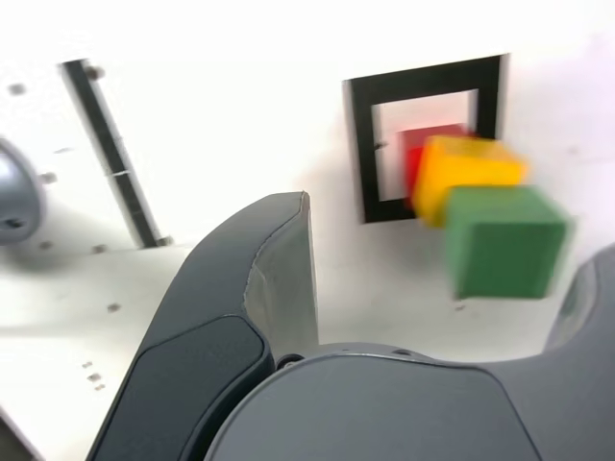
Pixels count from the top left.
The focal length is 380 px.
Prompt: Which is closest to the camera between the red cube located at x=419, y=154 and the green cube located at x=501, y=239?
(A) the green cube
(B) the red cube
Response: (A)

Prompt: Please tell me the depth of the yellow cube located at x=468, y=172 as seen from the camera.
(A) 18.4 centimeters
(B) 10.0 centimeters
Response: (A)

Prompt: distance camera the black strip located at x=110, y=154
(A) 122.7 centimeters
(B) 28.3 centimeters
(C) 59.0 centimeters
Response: (B)

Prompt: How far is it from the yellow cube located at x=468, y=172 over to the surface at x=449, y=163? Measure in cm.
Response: 1.1 centimeters

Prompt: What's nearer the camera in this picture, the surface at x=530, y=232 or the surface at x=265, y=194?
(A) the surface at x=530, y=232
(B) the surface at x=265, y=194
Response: (A)

